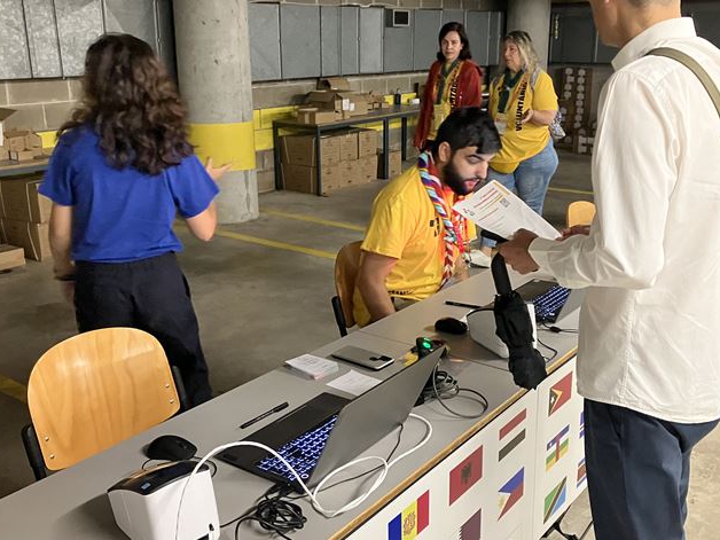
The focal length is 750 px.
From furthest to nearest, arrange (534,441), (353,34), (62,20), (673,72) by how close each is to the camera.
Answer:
1. (353,34)
2. (62,20)
3. (534,441)
4. (673,72)

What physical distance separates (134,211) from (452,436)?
129 centimetres

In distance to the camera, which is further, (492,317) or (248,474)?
(492,317)

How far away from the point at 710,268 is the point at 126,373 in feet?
5.06

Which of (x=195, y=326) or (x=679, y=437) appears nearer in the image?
(x=679, y=437)

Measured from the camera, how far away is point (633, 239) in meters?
1.36

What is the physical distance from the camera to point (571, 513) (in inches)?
106

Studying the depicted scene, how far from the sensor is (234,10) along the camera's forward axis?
6622mm

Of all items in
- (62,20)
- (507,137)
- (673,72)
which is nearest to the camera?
(673,72)

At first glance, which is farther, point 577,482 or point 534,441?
point 577,482

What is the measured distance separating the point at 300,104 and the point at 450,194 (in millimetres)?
6007

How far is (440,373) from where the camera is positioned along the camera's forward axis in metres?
2.05

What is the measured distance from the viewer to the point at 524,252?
1702 millimetres

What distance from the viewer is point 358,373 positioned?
2113 mm

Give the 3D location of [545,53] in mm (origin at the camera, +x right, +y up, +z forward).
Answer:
(2817, 3297, 11220)

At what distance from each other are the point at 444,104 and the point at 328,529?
4763 mm

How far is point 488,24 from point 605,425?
10542 millimetres

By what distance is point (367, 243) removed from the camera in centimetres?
271

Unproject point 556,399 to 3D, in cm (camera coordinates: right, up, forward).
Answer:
(60, -39, 223)

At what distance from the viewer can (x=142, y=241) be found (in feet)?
8.16

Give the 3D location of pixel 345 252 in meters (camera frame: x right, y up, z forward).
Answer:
(-0.05, 0.07, 2.93)

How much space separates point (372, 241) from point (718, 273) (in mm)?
1403

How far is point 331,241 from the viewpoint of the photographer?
6.43 metres
